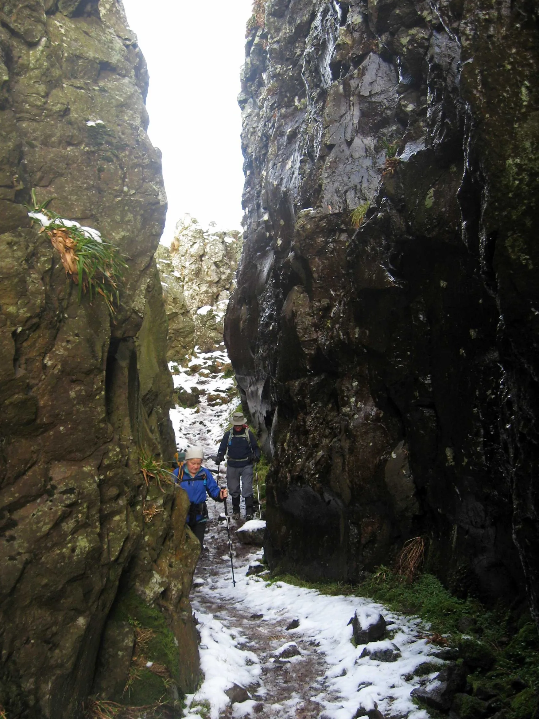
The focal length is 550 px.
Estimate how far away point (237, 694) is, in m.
6.355
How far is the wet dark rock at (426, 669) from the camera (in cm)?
615.2
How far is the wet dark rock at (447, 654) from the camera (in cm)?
631.2
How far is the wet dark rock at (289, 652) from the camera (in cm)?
752.0
